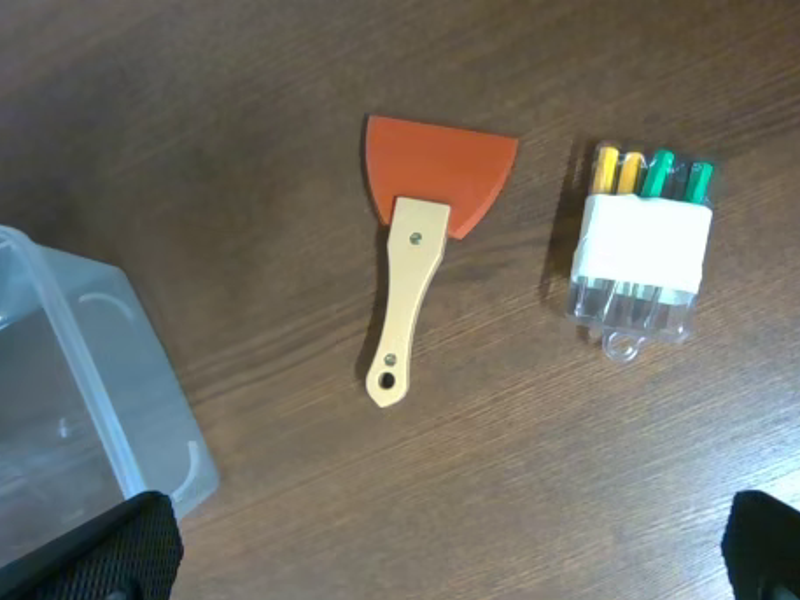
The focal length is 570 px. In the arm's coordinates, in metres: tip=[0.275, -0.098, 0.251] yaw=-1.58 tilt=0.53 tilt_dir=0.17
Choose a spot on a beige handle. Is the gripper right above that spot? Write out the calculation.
Beige handle: pixel (419, 224)
Going straight down, the gripper lands at: (487, 409)
Error right in the picture ≈ -0.042 m
Error up in the picture ≈ 0.115 m
Picture right, in the arm's axes = (cos(yaw), sin(yaw)) = (cos(-1.58), sin(-1.58)) = (-0.009, -1.000)
Picture up, in the arm's axes = (-sin(yaw), cos(yaw)) = (1.000, -0.009)
Move = error right × picture right + error up × picture up = -0.042 × (-0.009, -1.000) + 0.115 × (1.000, -0.009) = (0.115, 0.041) m
Target = tip + move = (0.275, -0.098) + (0.115, 0.041) = (0.390, -0.057) m
Distance to move = √(0.115² + 0.041²) = 0.122 m
Lined up (within 0.02 m)? 0.122 ≥ 0.02, so no
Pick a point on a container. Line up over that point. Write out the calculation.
Container: pixel (41, 420)
Going straight down, the gripper lands at: (487, 409)
Error right in the picture ≈ -0.308 m
Error up in the picture ≈ -0.013 m
Picture right, in the arm's axes = (cos(yaw), sin(yaw)) = (cos(-1.58), sin(-1.58)) = (-0.009, -1.000)
Picture up, in the arm's axes = (-sin(yaw), cos(yaw)) = (1.000, -0.009)
Move = error right × picture right + error up × picture up = -0.308 × (-0.009, -1.000) + (-0.013) × (1.000, -0.009) = (-0.010, 0.308) m
Target = tip + move = (0.275, -0.098) + (-0.010, 0.308) = (0.265, 0.210) m
Distance to move = √((-0.010)² + 0.308²) = 0.308 m
Lined up before the move (within 0.02 m)? 0.308 ≥ 0.02, so no
